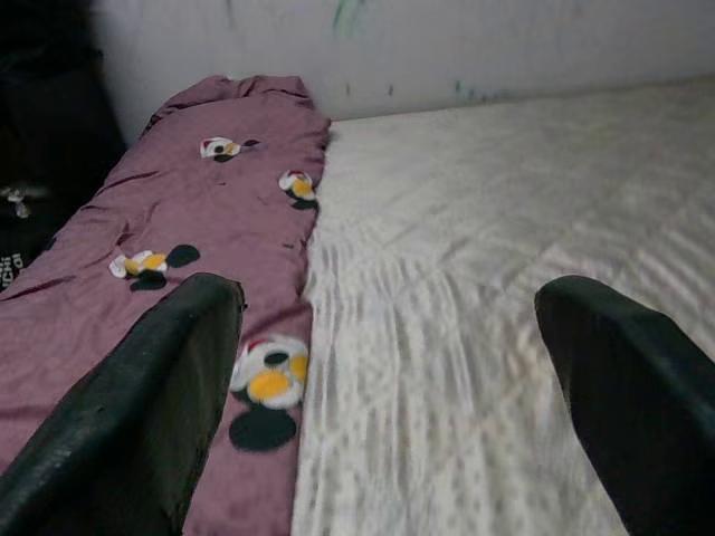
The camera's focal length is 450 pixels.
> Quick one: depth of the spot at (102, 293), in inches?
It's roughly 25 in from the lens.
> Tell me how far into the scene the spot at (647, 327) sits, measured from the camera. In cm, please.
Approximately 7 cm.
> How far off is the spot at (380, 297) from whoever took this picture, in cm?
Roughly 57 cm.
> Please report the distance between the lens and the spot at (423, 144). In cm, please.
Approximately 103 cm.
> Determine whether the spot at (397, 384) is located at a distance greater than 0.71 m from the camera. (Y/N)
N.
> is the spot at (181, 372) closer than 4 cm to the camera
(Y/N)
N.
